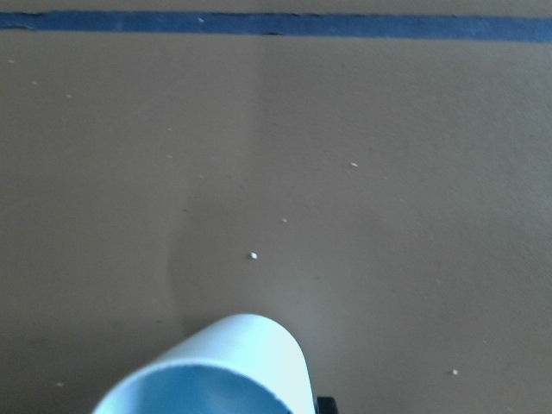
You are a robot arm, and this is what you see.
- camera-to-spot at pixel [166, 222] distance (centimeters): 20.1
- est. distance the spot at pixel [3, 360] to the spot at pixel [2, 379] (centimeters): 1.2
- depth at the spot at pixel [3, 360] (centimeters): 22.3
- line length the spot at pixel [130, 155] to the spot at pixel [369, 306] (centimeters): 13.9
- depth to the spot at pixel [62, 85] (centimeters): 20.1
